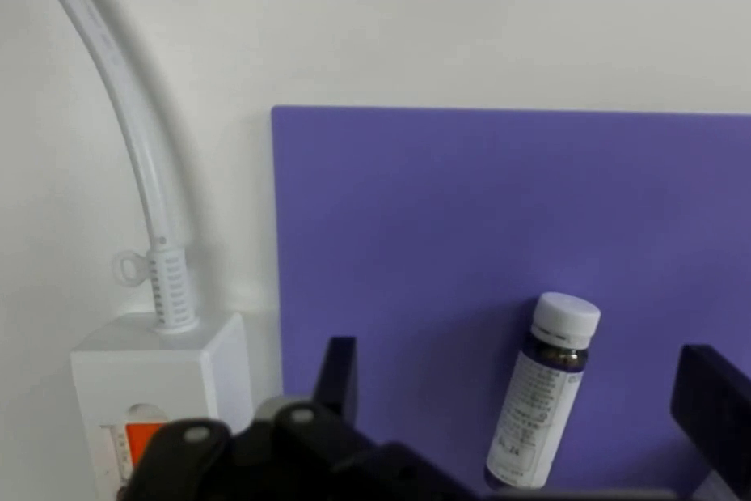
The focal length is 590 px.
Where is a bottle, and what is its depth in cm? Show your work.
Location: (554, 353)
Endpoints: (509, 384), (571, 405)
Size in pixels = √((571 − 509)² + (405 − 384)²) = 65 px
True size ≈ 2.3 cm
Distance from the camera = focal length × true size / size in pixels = 590 × 2.3 / 65 = 20.9 cm
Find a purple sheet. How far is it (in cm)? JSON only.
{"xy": [726, 225], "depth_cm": 21.5}
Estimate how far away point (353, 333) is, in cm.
23.0
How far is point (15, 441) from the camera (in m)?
0.25
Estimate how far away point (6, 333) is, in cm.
23.3
